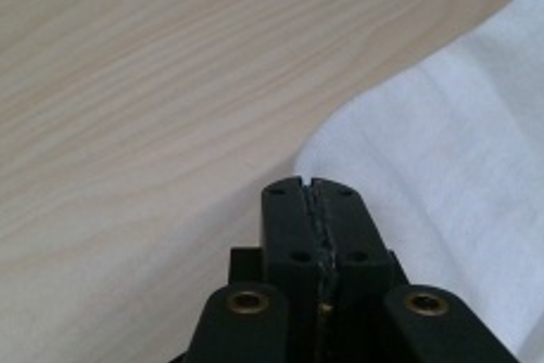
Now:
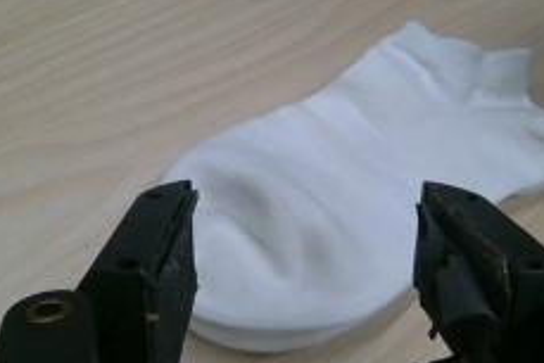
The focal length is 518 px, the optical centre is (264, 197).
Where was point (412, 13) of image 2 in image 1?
[444, 40]
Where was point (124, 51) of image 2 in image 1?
[165, 95]
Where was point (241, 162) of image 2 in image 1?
hidden
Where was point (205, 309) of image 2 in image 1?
hidden
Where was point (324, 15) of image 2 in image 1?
[357, 47]
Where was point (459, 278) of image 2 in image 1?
on the gripper
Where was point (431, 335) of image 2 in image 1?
out of view
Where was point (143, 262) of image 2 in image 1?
on the gripper
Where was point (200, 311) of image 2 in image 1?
out of view
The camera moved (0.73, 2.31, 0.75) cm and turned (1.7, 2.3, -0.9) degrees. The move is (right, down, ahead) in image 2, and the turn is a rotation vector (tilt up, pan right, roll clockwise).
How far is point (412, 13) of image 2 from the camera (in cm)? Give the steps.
In image 1: (444, 40)
Lens distortion: small
Corrected for the turn = (444, 40) rotated by (-1.7, -2.3, 0.9) degrees = (422, 61)
Disparity in y = 61 - 13 = 48 px
Pixels from centre = 61 - 197 = -136 px
Depth = (focal length · move down - pixels from centre · move ahead) / disparity = (518 · 2.31 - (-136) · 0.75) / 48 = (1196.58 - (-102)) / 48 = 1298.58 / 48 = 27.1 cm
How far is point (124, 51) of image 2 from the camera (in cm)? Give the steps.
In image 1: (165, 95)
Lens distortion: small
Corrected for the turn = (165, 95) rotated by (-1.7, -2.3, 0.9) degrees = (145, 108)
Disparity in y = 108 - 51 = 57 px
Pixels from centre = 108 - 197 = -89 px
Depth = (focal length · move down - pixels from centre · move ahead) / disparity = (518 · 2.31 - (-89) · 0.75) / 57 = (1196.58 - (-66.75)) / 57 = 1263.33 / 57 = 22.2 cm
